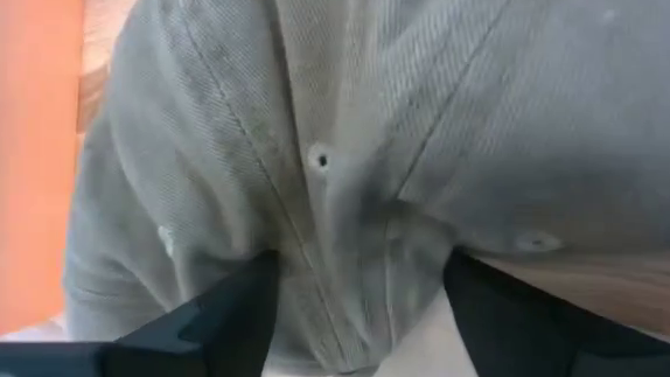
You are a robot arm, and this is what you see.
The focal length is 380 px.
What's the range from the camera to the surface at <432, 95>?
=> 0.074 meters
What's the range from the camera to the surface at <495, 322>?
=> 0.080 meters
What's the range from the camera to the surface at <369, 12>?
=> 0.073 meters
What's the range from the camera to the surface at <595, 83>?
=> 0.073 meters
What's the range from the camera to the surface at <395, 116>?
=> 0.076 meters
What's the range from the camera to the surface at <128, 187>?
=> 0.104 meters
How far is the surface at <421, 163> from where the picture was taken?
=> 0.080 meters
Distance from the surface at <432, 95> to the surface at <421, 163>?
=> 0.014 meters
